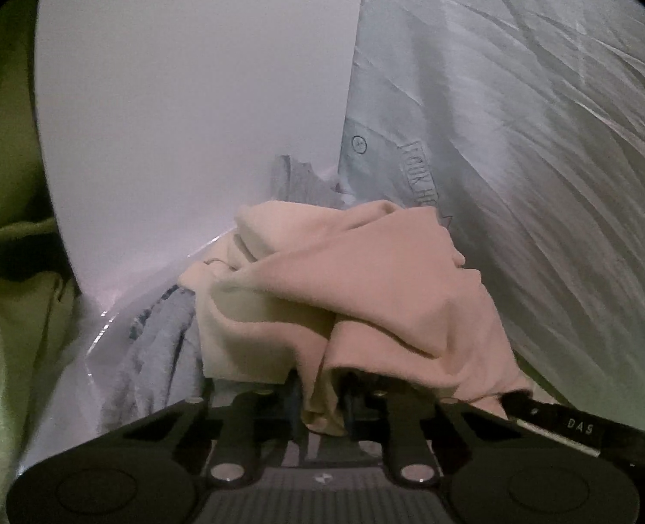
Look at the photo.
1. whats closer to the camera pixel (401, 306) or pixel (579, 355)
pixel (401, 306)
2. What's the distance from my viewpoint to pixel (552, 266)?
around 11.1 in
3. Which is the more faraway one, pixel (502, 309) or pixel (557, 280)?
pixel (502, 309)
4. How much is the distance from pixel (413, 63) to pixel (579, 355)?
around 15.5 in
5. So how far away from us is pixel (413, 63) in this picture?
around 12.8 in
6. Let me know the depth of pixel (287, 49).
around 11.3 in
